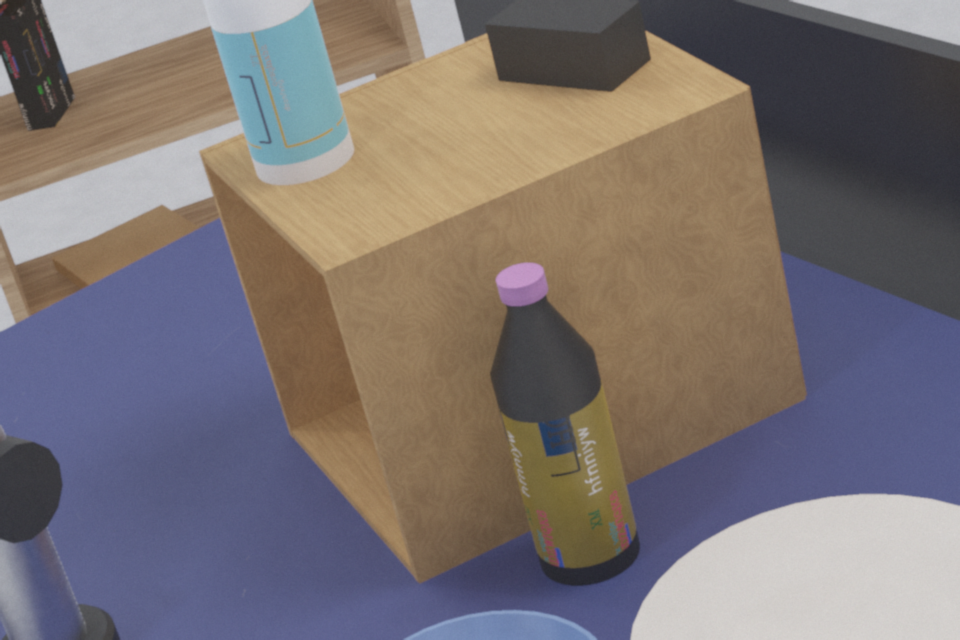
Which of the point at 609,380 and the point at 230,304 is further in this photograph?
the point at 230,304

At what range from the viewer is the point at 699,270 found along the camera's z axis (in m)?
1.524

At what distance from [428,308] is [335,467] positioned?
252 mm

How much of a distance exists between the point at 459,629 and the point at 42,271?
172.8 centimetres

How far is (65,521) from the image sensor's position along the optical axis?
1.691 metres

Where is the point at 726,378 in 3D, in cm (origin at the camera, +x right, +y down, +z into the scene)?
(17.0, 4.0, 156.8)

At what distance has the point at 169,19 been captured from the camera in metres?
5.117

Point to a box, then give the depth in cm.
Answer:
(569, 43), 153.1 cm

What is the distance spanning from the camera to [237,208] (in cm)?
162.6

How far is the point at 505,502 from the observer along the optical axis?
152.6 centimetres

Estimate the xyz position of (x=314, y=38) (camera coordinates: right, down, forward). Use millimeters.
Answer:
(-109, -185, 1491)

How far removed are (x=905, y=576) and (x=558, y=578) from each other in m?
0.227

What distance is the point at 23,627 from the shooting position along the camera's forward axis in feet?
4.803

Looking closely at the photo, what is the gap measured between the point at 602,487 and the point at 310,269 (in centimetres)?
33.4

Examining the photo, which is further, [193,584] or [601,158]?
[193,584]

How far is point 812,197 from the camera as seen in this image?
1.851 metres

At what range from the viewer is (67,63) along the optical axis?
502.5 cm

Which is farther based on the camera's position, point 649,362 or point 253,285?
point 253,285
